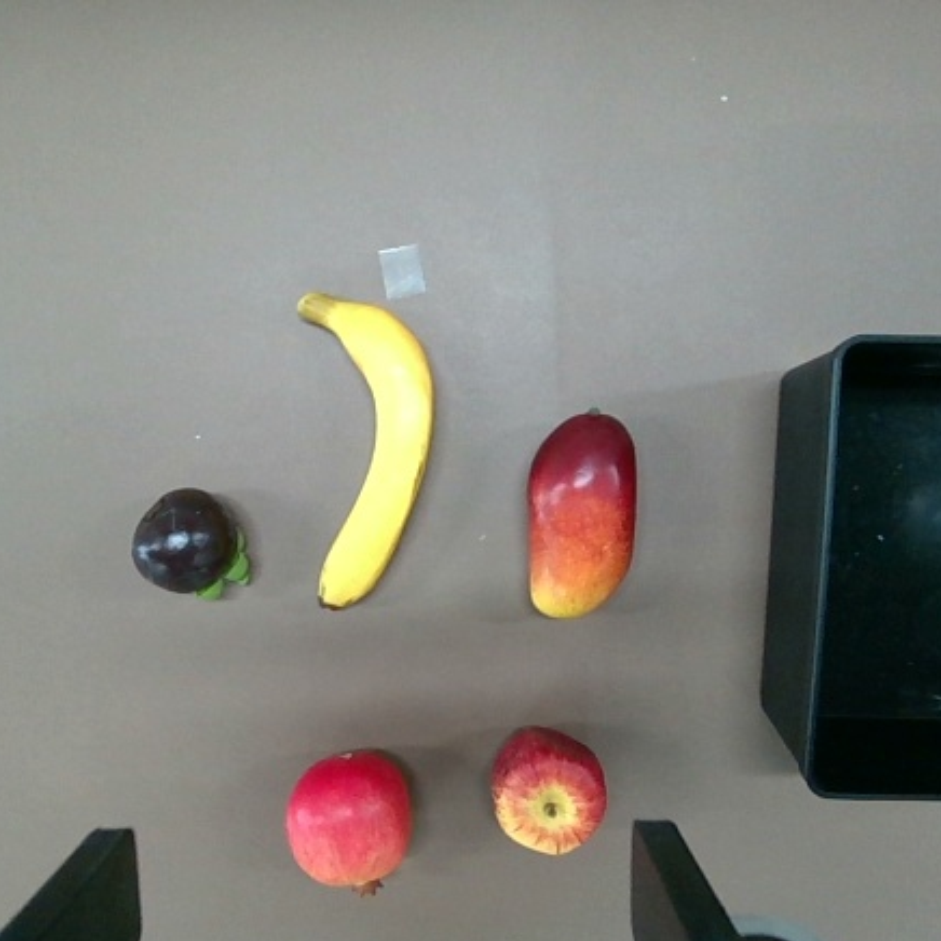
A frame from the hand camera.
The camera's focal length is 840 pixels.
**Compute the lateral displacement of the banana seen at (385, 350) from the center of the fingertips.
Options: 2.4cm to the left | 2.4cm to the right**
2.4cm to the left

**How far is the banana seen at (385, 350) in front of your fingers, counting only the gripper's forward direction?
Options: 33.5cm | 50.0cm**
33.5cm

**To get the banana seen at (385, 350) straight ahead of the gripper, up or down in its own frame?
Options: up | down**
up

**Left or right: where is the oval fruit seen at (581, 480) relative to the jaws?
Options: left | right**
right

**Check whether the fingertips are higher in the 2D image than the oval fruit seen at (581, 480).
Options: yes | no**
no

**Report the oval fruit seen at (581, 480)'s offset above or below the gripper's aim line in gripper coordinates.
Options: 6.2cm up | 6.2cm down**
6.2cm up

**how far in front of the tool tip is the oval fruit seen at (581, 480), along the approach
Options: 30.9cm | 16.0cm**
30.9cm

